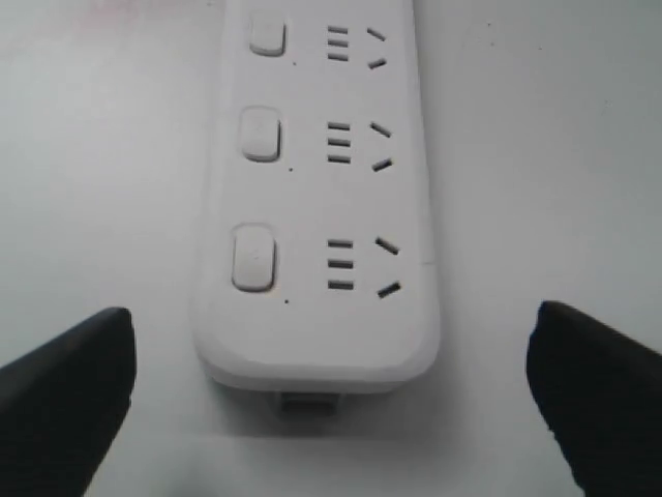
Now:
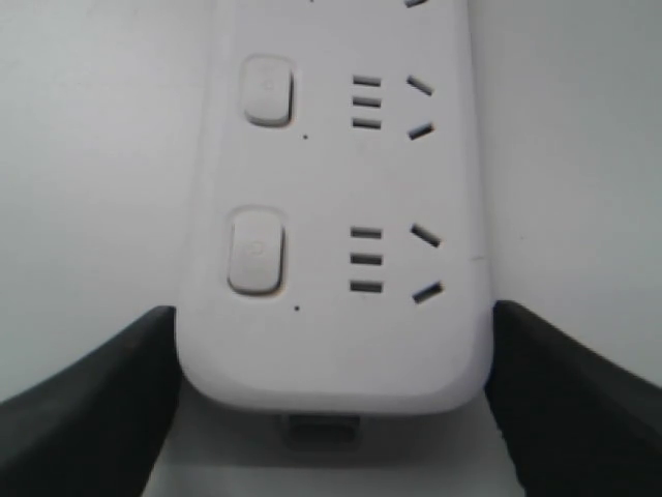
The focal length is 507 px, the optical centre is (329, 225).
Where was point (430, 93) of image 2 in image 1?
[389, 135]
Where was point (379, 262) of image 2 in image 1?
[350, 266]
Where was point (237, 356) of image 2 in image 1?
[240, 339]
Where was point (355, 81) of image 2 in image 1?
[329, 126]
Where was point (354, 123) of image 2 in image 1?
[329, 159]
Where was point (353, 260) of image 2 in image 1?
[330, 265]
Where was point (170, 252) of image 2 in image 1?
[179, 264]
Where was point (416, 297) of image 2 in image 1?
[380, 293]
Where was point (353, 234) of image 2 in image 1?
[330, 245]
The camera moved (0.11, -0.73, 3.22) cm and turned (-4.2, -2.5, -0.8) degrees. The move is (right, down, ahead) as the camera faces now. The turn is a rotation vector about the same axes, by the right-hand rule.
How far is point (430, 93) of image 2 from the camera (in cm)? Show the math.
Same point in image 1: (389, 135)
Lens distortion: small
With the camera's turn undone = (389, 135) rotated by (4.2, 2.5, 0.8) degrees = (414, 96)
Parallax in x = 414 - 430 = -16 px
Pixels from centre = 414 - 329 = 85 px
Depth = (focal length × move right - pixels from centre × move ahead) / parallax = (507 × 0.11 - 85 × 3.22) / (-16) = (55.77 - 273.7) / (-16) = -217.93 / (-16) = 13.6 cm
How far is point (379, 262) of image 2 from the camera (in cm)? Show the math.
Same point in image 1: (350, 266)
Lens distortion: small
With the camera's turn undone = (350, 266) rotated by (4.2, 2.5, 0.8) degrees = (372, 229)
Parallax in y = 229 - 262 = -33 px
Pixels from centre = 229 - 225 = 4 px
Depth = (focal length × move down - pixels from centre × move ahead) / parallax = (507 × (-0.73) - 4 × 3.22) / (-33) = (-370.11 - 12.88) / (-33) = -382.99 / (-33) = 11.6 cm
